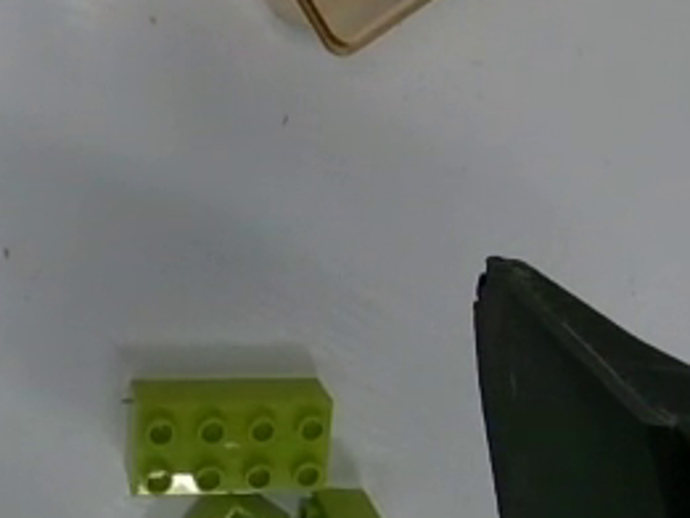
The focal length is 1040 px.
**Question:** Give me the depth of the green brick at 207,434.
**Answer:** The green brick at 207,434 sits about 322mm away.

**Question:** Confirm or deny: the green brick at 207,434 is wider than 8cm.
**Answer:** no

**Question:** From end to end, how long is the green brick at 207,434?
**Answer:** around 62mm

